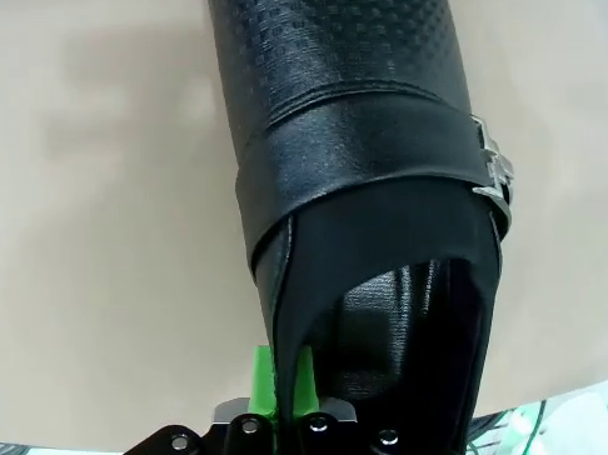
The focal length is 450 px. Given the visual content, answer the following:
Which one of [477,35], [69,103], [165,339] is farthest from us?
[165,339]

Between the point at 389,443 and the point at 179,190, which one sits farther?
the point at 179,190

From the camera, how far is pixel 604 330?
0.839 feet

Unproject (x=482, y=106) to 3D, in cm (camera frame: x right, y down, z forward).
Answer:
(8.0, -5.4, 18.8)

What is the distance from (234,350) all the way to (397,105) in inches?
5.78

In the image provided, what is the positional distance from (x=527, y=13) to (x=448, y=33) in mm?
96

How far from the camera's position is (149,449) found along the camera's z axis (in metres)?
0.093

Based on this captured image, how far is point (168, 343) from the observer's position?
7.83 inches

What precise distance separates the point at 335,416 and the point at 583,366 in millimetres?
247

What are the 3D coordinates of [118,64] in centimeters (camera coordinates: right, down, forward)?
(-7.0, -6.4, 15.6)

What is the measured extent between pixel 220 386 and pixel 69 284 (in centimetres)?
8.9

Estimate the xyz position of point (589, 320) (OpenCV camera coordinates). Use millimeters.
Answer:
(187, 57, 248)

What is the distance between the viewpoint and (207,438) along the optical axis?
10.3 cm

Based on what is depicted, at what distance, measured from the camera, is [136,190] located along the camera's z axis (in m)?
0.173

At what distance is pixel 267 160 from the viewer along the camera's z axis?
105mm

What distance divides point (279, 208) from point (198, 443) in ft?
0.193

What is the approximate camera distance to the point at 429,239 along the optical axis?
3.71 inches

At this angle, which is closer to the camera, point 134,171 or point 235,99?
point 235,99

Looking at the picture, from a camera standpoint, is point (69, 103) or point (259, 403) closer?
point (259, 403)

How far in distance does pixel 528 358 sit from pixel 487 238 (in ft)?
0.625

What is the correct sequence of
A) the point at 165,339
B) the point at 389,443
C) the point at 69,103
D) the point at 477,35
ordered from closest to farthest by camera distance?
the point at 389,443 < the point at 69,103 < the point at 477,35 < the point at 165,339

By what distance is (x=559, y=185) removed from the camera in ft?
0.688

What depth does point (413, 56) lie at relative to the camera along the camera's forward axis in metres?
0.107
